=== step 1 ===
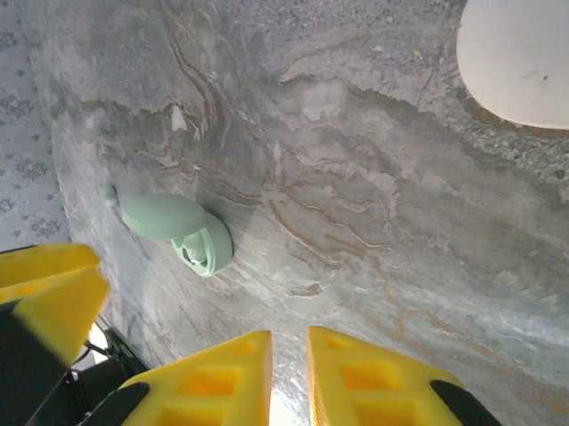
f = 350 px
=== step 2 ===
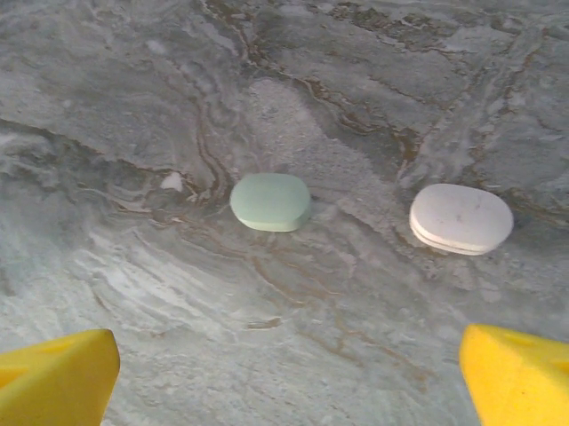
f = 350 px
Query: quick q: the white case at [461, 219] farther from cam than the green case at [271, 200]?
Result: Nope.
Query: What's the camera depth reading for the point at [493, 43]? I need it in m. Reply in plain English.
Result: I'd say 0.294 m.
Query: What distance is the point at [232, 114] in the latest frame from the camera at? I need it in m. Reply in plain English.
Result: About 0.321 m.
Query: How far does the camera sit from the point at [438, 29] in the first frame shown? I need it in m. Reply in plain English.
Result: 0.104 m.
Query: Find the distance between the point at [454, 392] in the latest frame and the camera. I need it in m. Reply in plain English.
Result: Approximately 0.204 m.
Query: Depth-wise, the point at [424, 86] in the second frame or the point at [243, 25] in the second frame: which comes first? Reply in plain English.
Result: Looks like the point at [424, 86] in the second frame.
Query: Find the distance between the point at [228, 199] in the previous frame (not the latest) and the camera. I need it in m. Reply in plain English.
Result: It's roughly 0.214 m from the lens.
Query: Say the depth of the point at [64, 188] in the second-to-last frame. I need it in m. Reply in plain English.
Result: Its depth is about 0.604 m.
